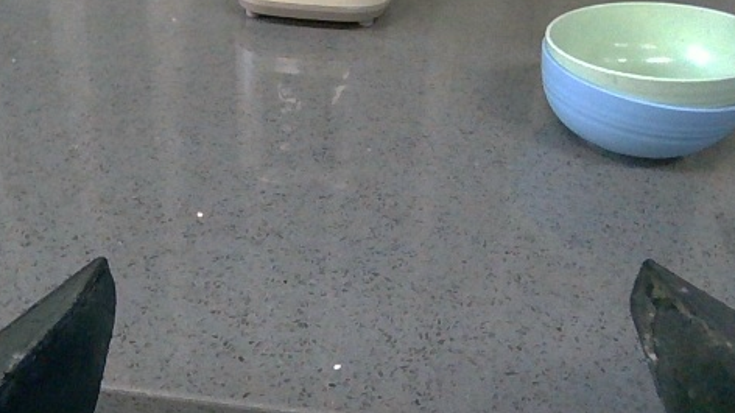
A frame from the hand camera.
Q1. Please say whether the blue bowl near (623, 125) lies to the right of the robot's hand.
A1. yep

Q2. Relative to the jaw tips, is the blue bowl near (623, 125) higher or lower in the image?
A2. higher

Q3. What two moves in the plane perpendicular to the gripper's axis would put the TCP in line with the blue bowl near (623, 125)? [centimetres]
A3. 18 right; 10 down

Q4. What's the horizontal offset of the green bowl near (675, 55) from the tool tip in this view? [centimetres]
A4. 25 right

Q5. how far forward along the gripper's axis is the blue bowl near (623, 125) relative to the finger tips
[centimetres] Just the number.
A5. 25

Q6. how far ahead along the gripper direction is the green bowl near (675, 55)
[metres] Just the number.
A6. 0.34

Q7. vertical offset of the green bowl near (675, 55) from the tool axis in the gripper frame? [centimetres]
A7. 9 down

